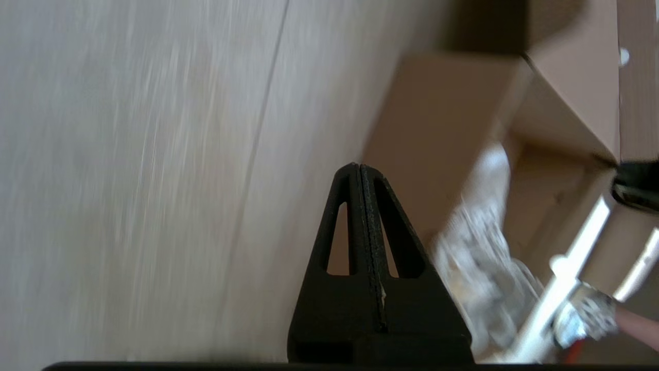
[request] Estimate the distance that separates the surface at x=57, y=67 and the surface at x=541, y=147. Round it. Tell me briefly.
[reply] Best guess: 21in.
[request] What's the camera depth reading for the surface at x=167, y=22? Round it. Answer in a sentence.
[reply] It's 8in away.
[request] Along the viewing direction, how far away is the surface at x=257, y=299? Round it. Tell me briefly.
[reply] Close to 14in.
